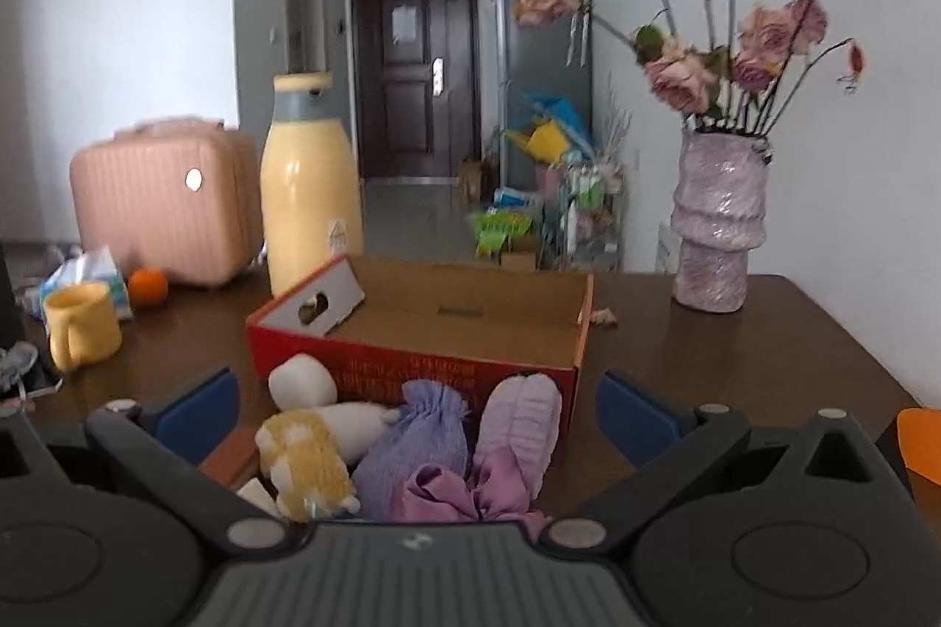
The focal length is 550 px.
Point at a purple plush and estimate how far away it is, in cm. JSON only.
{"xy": [428, 431], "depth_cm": 39.2}
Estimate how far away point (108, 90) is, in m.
2.966
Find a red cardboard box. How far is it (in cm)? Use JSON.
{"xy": [383, 322], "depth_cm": 69.1}
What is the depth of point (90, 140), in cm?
309.4
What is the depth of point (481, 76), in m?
4.747
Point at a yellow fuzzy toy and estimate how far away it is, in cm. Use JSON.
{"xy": [301, 461], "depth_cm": 35.8}
